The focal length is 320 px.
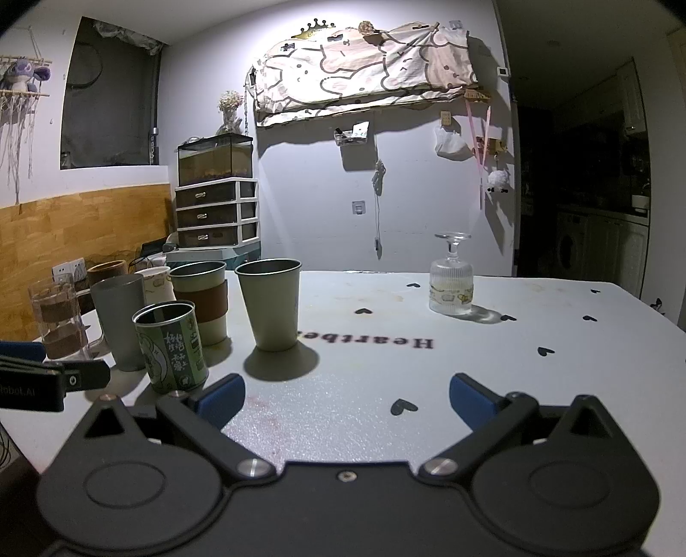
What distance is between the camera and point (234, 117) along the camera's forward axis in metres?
1.19

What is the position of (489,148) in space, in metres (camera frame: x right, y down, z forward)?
(0.539, -0.579, 1.053)

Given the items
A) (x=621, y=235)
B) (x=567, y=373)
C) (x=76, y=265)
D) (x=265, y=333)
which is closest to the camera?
(x=567, y=373)

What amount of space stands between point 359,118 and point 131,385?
1212mm

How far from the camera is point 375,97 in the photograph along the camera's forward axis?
42.12 inches

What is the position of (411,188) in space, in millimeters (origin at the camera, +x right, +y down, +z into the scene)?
(240, -431, 1196)

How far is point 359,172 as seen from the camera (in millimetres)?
1220

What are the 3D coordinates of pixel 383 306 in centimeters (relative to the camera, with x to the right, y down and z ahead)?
(5.4, 1.4, 51.7)

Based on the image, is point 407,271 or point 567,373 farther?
point 407,271

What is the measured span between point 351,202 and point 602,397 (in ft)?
3.84

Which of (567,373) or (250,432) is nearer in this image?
(250,432)

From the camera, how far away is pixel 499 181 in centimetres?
107.7

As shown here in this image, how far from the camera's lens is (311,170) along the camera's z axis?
125.7cm

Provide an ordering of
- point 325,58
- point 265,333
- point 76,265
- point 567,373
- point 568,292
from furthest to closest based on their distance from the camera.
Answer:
point 325,58, point 76,265, point 568,292, point 265,333, point 567,373

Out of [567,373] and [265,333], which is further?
[265,333]

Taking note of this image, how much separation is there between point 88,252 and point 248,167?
2.568 feet

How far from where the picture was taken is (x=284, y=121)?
46.03 inches

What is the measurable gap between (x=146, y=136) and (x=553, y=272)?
341.9cm

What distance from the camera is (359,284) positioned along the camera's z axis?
635 millimetres

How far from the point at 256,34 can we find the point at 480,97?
107.7 centimetres

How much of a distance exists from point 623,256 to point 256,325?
2288mm

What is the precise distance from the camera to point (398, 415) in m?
0.26

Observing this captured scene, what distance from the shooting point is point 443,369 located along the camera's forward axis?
32.7 centimetres
